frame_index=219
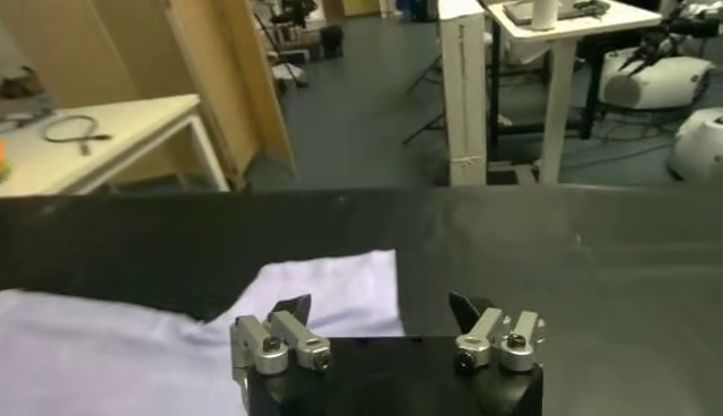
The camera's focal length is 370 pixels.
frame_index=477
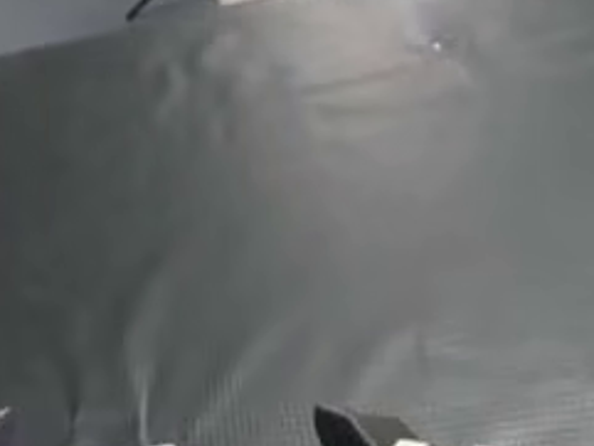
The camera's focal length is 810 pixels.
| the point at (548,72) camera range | 423 mm. |
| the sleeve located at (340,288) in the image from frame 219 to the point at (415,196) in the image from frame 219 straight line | 176 mm. |
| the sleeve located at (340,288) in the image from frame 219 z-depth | 379 mm. |
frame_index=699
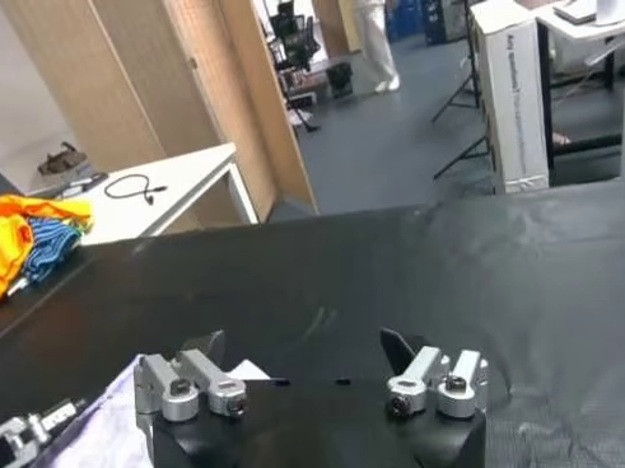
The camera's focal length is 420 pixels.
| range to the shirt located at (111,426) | 408 mm. |
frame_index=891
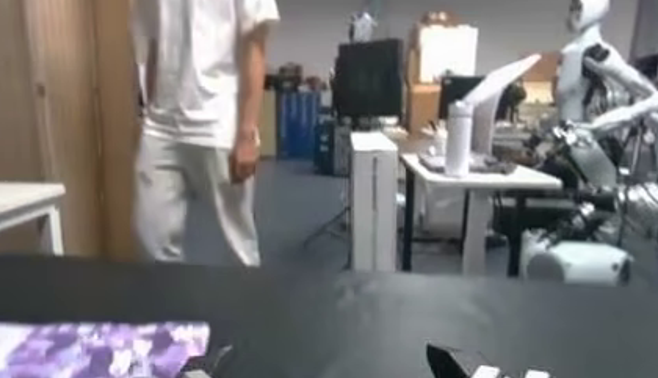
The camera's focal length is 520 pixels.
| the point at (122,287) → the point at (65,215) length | 1803 mm. |
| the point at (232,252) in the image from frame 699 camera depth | 683 mm. |
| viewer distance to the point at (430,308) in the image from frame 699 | 442 mm. |
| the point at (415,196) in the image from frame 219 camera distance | 492 mm. |
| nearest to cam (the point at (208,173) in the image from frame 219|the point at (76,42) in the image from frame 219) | The point at (208,173) in the image from frame 219. |
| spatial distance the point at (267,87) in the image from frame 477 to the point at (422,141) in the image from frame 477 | 100 mm. |
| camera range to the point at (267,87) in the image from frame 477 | 453 mm. |
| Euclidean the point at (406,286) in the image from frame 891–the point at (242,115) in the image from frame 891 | 1177 mm. |
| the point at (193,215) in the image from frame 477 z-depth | 380 mm. |
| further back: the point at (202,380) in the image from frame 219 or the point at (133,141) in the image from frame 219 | The point at (133,141) in the image from frame 219. |
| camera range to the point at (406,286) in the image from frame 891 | 634 mm. |
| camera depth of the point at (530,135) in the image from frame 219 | 2275 mm. |
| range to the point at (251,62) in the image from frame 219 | 2151 mm. |
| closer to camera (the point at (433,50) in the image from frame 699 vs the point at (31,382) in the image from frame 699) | The point at (31,382) in the image from frame 699. |
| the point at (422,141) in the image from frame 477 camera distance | 396 mm. |
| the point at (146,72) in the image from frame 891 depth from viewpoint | 1770 mm. |
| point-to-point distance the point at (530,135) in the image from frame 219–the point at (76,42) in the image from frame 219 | 2629 mm. |
